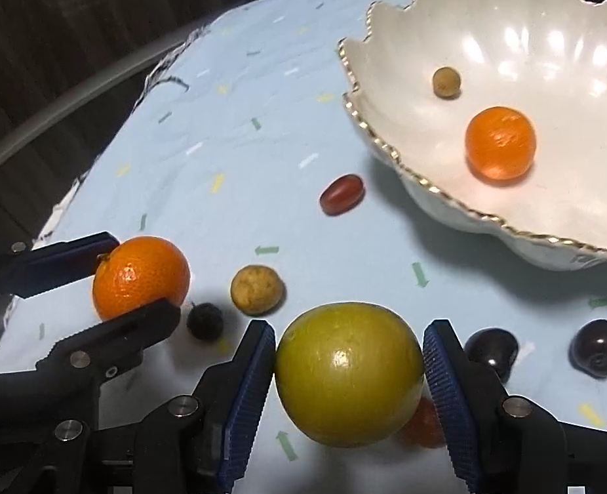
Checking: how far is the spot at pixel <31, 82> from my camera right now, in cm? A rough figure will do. 50 cm.
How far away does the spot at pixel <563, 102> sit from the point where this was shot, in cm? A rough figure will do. 24 cm.
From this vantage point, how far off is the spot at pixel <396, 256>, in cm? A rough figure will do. 22 cm.
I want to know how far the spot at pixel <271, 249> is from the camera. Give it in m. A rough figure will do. 0.24 m.
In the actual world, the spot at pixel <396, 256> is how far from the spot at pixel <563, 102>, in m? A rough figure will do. 0.18 m.
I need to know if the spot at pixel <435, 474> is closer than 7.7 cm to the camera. No.
